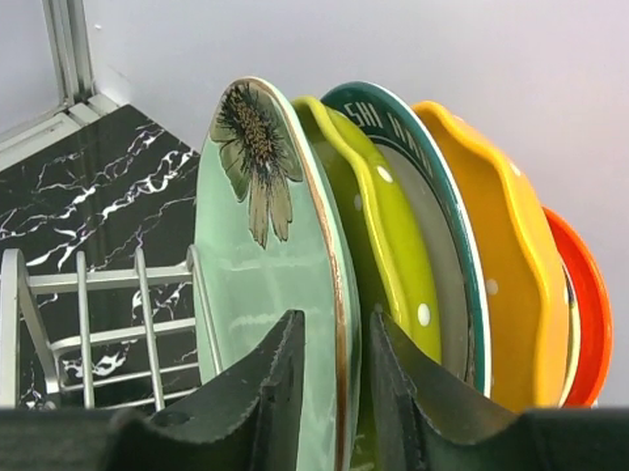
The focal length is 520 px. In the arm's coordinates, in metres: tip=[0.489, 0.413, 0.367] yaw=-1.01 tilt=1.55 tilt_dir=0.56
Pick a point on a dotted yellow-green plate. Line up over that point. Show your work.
Dotted yellow-green plate: pixel (391, 258)
Spot straight below the gripper: (335, 323)
Offset right in the picture: about 0.014 m
Offset up in the picture: about 0.019 m
Picture right, in the arm's axes = (cos(yaw), sin(yaw)) = (cos(-1.01), sin(-1.01)) = (0.532, -0.847)
Picture up, in the arm's axes = (-sin(yaw), cos(yaw)) = (0.847, 0.532)
Move = offset right * picture right + offset up * picture up = 0.014 * (0.532, -0.847) + 0.019 * (0.847, 0.532) = (0.024, -0.002) m
New position = tip + move = (0.489, 0.413) + (0.024, -0.002) = (0.513, 0.411) m
Distance to move = sqrt(0.024^2 + (-0.002)^2) = 0.024 m
Lined up to begin with (within 0.02 m)? 0.024 >= 0.02, so no
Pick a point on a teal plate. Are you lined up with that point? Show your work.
Teal plate: pixel (376, 110)
Spot straight below the gripper: (335, 323)
Offset right in the picture: about 0.015 m
Offset up in the picture: about 0.098 m
Picture right, in the arm's axes = (cos(yaw), sin(yaw)) = (cos(-1.01), sin(-1.01)) = (0.532, -0.847)
Picture up, in the arm's axes = (-sin(yaw), cos(yaw)) = (0.847, 0.532)
Move = offset right * picture right + offset up * picture up = 0.015 * (0.532, -0.847) + 0.098 * (0.847, 0.532) = (0.091, 0.039) m
New position = tip + move = (0.489, 0.413) + (0.091, 0.039) = (0.580, 0.452) m
Distance to move = sqrt(0.091^2 + 0.039^2) = 0.099 m
Lined up (within 0.02 m)? 0.099 >= 0.02, so no
